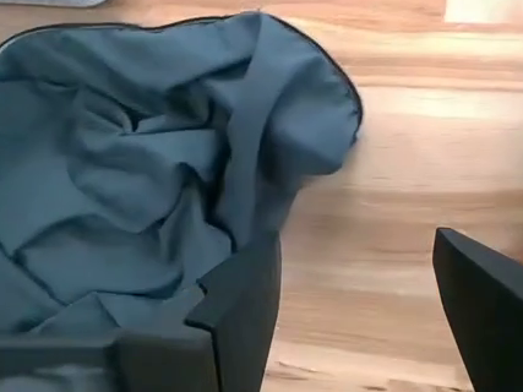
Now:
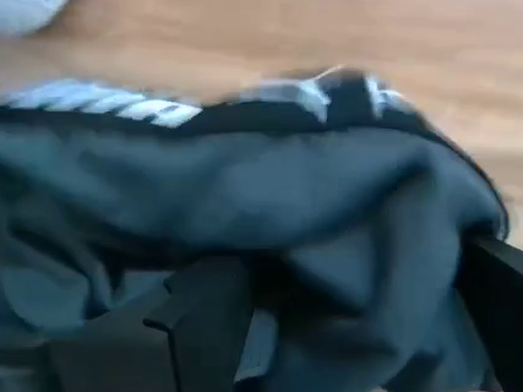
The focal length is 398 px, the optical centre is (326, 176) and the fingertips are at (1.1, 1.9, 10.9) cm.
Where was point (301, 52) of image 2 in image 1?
[251, 3]
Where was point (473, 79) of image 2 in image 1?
[352, 10]
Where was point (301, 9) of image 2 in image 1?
out of view
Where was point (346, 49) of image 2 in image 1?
out of view
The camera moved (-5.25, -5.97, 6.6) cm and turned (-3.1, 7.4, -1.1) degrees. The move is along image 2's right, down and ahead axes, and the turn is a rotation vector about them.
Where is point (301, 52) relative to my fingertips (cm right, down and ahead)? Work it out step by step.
In image 1: (251, 3)
Lens distortion: small
Corrected for the turn = (251, 3) rotated by (3.1, -7.4, 1.1) degrees = (197, -32)
Disparity in x = 197 − 301 = -104 px
Pixels from centre = 197 − 326 = -129 px
Depth = (focal length × move right − pixels from centre × move ahead) / disparity = (398 × (-5.25) − (-129) × 6.6) / (-104) = (-2089.5 − (-851.4)) / (-104) = -1238.1 / (-104) = 11.9 cm
Right of the camera = (x − centre x) × depth / focal length = (301 − 326) × 11.9 / 398 = -0.7 cm
Down from the camera = (y − centre y) × depth / focal length = (52 − 176) × 11.9 / 398 = -3.7 cm
From the fingertips = (right, down, depth) − fingertips = (-0.7, -3.7, 11.9) − (1.1, 1.9, 10.9) = (-1.8, -5.6, 1.0) cm
Is that point where the fingertips would close? no
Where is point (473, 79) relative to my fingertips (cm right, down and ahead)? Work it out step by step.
In image 1: (352, 10)
Lens distortion: small
Corrected for the turn = (352, 10) rotated by (3.1, -7.4, 1.1) degrees = (304, -16)
Disparity in x = 304 − 473 = -169 px
Pixels from centre = 304 − 326 = -22 px
Depth = (focal length × move right − pixels from centre × move ahead) / disparity = (398 × (-5.25) − (-22) × 6.6) / (-169) = (-2089.5 − (-145.2)) / (-169) = -1944.3 / (-169) = 11.5 cm
Right of the camera = (x − centre x) × depth / focal length = (473 − 326) × 11.5 / 398 = 4.2 cm
Down from the camera = (y − centre y) × depth / focal length = (79 − 176) × 11.5 / 398 = -2.8 cm
From the fingertips = (right, down, depth) − fingertips = (4.2, -2.8, 11.5) − (1.1, 1.9, 10.9) = (3.1, -4.7, 0.6) cm
Is that point where the fingertips would close? no
